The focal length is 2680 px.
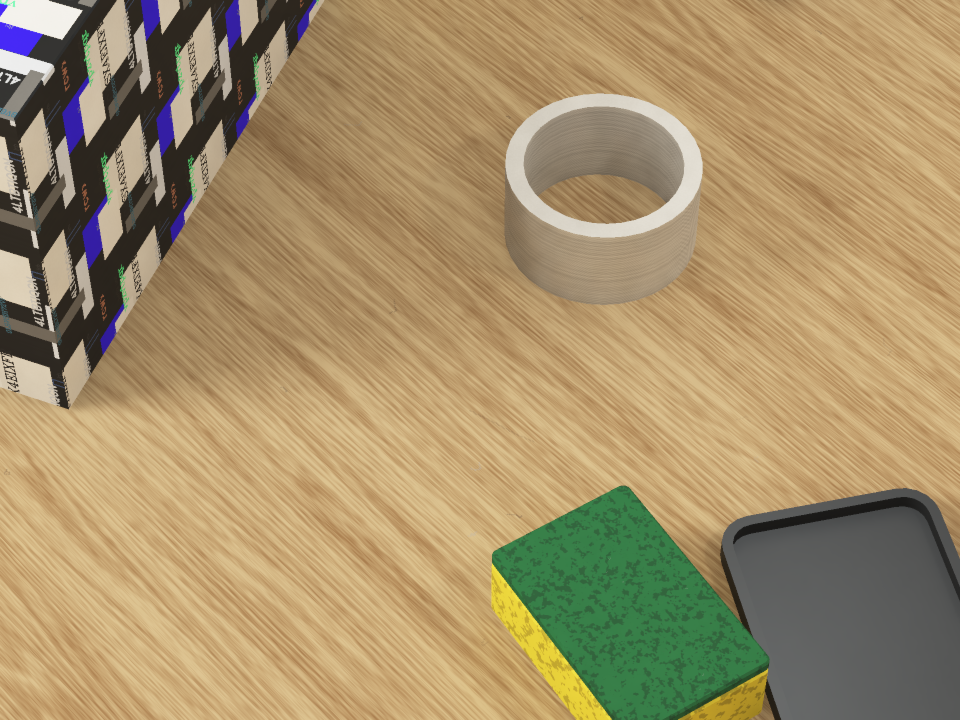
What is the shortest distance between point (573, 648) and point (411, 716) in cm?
7.9

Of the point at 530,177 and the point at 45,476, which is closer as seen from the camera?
the point at 45,476

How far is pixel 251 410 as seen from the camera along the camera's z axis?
1.233 meters

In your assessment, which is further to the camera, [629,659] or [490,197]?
[490,197]

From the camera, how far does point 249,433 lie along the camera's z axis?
1.225 metres

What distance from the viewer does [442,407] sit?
123.5 centimetres

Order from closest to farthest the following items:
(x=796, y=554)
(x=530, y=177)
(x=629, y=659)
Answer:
1. (x=629, y=659)
2. (x=796, y=554)
3. (x=530, y=177)

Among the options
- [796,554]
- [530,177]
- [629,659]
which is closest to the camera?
[629,659]

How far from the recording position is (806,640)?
1151mm

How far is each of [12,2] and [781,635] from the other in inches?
16.67

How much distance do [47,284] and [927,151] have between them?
451mm

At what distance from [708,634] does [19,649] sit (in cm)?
29.5

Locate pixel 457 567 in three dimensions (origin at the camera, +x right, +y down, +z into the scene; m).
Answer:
(-0.010, 0.091, 1.178)

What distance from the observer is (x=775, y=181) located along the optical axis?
1.324 metres

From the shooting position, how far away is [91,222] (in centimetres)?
119.2

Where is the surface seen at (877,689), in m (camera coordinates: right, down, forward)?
(0.168, 0.140, 1.136)

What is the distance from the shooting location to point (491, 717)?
113.0cm

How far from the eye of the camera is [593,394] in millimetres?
1240

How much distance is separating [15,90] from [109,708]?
0.262 meters

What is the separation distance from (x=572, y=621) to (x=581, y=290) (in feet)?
0.690

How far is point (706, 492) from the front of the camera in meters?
1.204

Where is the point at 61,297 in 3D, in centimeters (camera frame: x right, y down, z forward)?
(-18.5, -2.8, 118.5)

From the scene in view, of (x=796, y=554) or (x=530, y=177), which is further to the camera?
(x=530, y=177)
